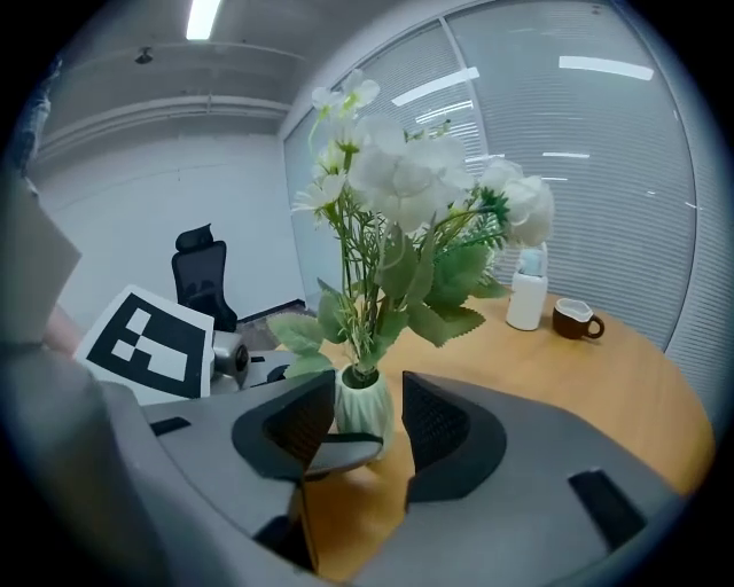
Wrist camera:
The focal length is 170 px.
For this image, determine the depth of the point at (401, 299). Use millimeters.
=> 100
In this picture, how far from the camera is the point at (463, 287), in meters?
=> 0.10
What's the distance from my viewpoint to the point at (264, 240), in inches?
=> 76
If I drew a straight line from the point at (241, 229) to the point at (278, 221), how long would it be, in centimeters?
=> 46
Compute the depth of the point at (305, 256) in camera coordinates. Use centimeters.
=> 202
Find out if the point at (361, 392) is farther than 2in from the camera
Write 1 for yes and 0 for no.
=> 1
